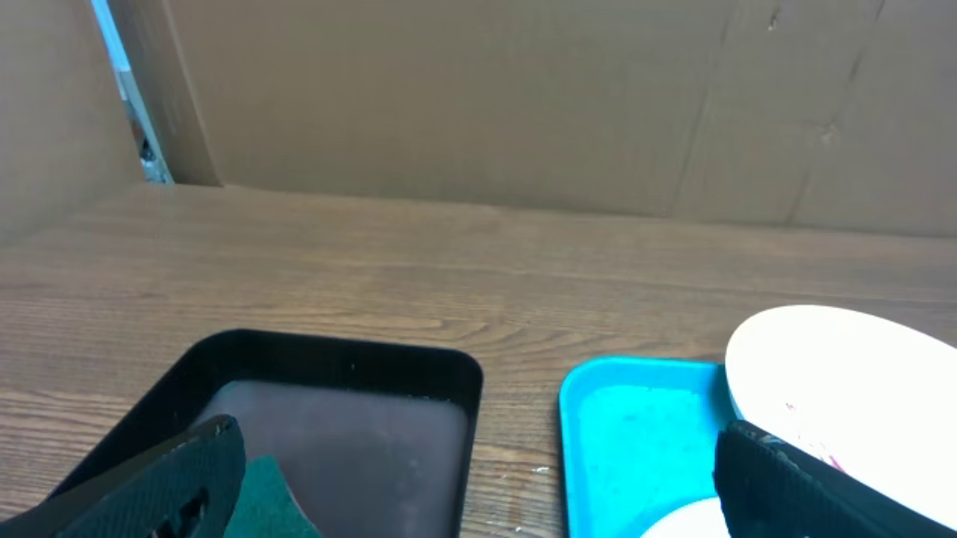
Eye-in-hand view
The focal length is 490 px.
Query: Of the gripper's left or right sides in the wrist camera view, which one has the green sponge seen at (266, 514)?
Result: Left.
Query: When packing items in order from the camera's right side to its left side, would the gripper be packed after the green sponge seen at (266, 514)?
Result: No.
Query: If the left half of the photo were blacked out, could you still see the part of the white plate seen at (842, 380)?
Result: Yes.
